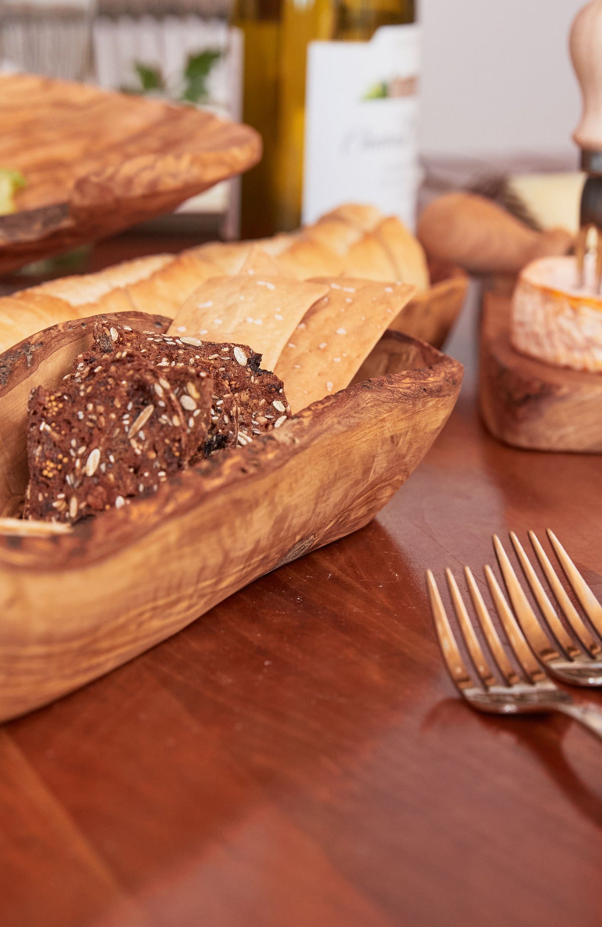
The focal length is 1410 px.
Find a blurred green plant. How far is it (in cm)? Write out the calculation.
Location: (189, 76)
Endpoints: (121, 88), (221, 56)
Size in the image = sqrt((221 - 121)^2 + (88 - 56)^2) = 105 px
True size ≈ 7.7 cm
Depth = focal length * true size / size in the image = 1410 * 7.7 / 105 = 103.4 cm
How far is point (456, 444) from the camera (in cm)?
65.1
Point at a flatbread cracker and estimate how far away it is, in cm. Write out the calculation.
Location: (248, 312)
Endpoints: (172, 323), (326, 291)
Size in the image = sqrt((326 - 172)^2 + (323 - 291)^2) = 157 px
True size ≈ 6.1 cm
Depth = focal length * true size / size in the image = 1410 * 6.1 / 157 = 54.8 cm
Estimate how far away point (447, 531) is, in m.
0.551
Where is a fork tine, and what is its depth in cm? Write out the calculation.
Location: (523, 608)
Endpoints: (493, 535), (547, 660)
Size in the image = sqrt((547 - 493)^2 + (660 - 535)^2) = 136 px
True size ≈ 4.5 cm
Depth = focal length * true size / size in the image = 1410 * 4.5 / 136 = 46.7 cm
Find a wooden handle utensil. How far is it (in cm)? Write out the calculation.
Location: (484, 235)
Endpoints: (420, 222), (568, 252)
Size in the image = sqrt((568 - 420)^2 + (252 - 222)^2) = 151 px
True size ≈ 9.3 cm
Depth = focal length * true size / size in the image = 1410 * 9.3 / 151 = 86.8 cm
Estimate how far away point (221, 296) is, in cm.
55.6
